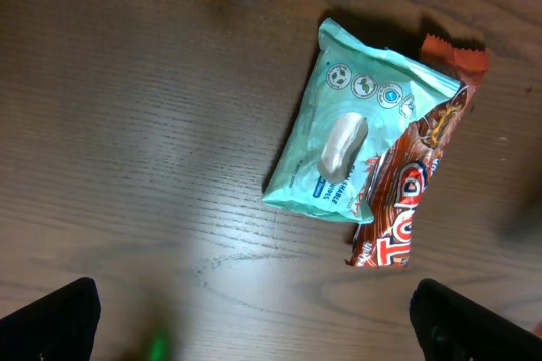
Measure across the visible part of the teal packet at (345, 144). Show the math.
True size ≈ 11.3 cm
Edge pixels: (311, 215), (392, 51)
Size in the image = √((392 - 311)² + (215 - 51)²) = 183 px
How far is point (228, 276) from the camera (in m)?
0.291
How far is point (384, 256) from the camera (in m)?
0.248
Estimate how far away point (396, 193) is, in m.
0.220
